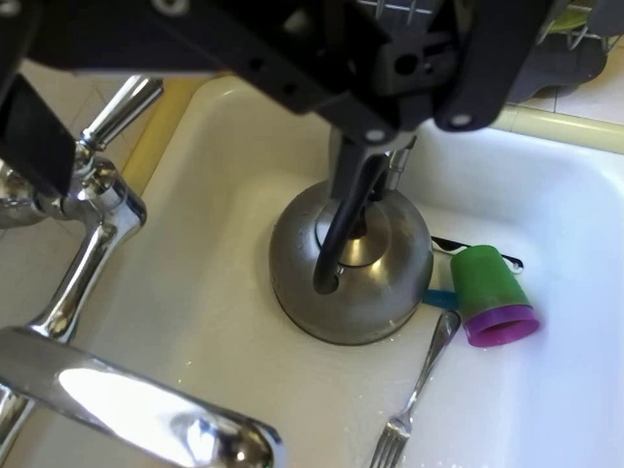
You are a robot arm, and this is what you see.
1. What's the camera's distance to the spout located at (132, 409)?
~190 millimetres
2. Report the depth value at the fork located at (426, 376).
~547 millimetres
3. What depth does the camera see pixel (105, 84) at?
~402 millimetres
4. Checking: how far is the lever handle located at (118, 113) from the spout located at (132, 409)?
~156 millimetres
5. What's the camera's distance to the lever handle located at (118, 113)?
~257 millimetres
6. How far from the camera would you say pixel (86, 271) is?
~283 millimetres
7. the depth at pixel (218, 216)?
~606 millimetres
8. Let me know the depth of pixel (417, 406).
~534 millimetres
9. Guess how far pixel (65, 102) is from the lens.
~361 millimetres
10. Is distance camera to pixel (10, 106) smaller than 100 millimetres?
No
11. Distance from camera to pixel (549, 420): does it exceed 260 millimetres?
Yes
